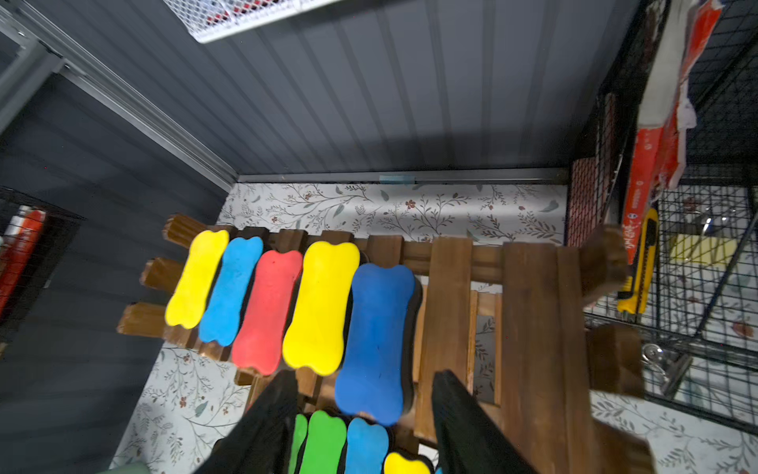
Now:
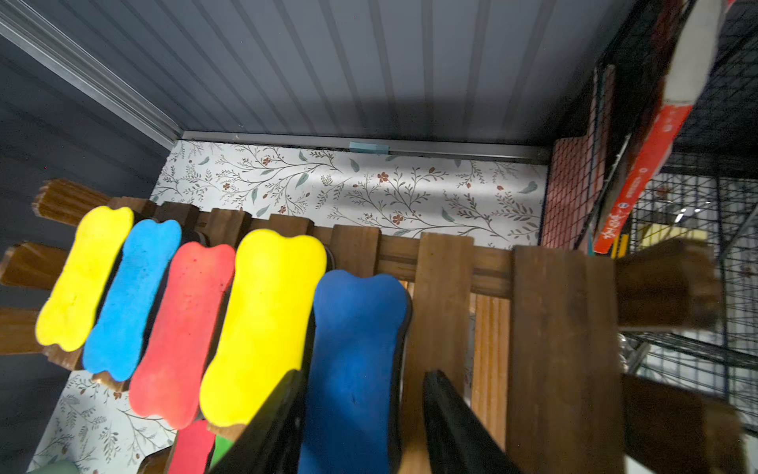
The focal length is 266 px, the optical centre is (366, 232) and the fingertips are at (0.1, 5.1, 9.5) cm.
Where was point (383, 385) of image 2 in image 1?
[398, 338]
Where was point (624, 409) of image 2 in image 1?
[587, 355]
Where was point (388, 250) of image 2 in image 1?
[409, 252]
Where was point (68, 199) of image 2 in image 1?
[182, 227]
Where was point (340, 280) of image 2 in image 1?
[369, 270]
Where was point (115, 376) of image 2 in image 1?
[221, 342]
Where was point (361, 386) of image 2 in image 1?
[383, 339]
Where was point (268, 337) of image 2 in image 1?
[323, 310]
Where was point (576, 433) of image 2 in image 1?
[552, 374]
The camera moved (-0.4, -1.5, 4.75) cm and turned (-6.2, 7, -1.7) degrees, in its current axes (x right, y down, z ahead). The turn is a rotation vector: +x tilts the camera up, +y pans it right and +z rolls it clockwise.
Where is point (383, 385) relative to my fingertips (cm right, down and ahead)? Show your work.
Match in image 1: (398, 338)
Lens distortion: small
With the camera's turn undone = (398, 338) rotated by (6.2, -7, 1.7) degrees = (362, 306)
Parallax in y = 306 - 385 = -79 px
Pixels from centre = 306 - 232 = 74 px
Depth = (focal length * move down - pixels from centre * move ahead) / parallax = (266 * (-1.5) - 74 * 4.75) / (-79) = (-399 - 351.5) / (-79) = -750.5 / (-79) = 9.5 cm
Right of the camera ≈ 0.6 cm
Down from the camera ≈ 5.1 cm
Offset = (right, down, depth) - fingertips = (0.6, 5.1, 9.5) - (0.1, 5.1, 9.5) = (0.5, 0.0, 0.0) cm
Is that point where the fingertips would close? yes
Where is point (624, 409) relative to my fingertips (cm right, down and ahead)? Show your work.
Match in image 1: (587, 355)
Lens distortion: small
With the camera's turn undone = (587, 355) rotated by (6.2, -7, 1.7) degrees = (527, 318)
Parallax in x = 527 - 624 = -97 px
Pixels from centre = 527 - 366 = 161 px
Depth = (focal length * move right - pixels from centre * move ahead) / parallax = (266 * (-0.4) - 161 * 4.75) / (-97) = (-106.4 - 764.75) / (-97) = -871.15 / (-97) = 9.0 cm
Right of the camera ≈ 8.7 cm
Down from the camera ≈ 5.6 cm
Offset = (right, down, depth) - fingertips = (8.7, 5.6, 9.0) - (0.1, 5.1, 9.5) = (8.6, 0.5, -0.5) cm
Is that point where the fingertips would close? no
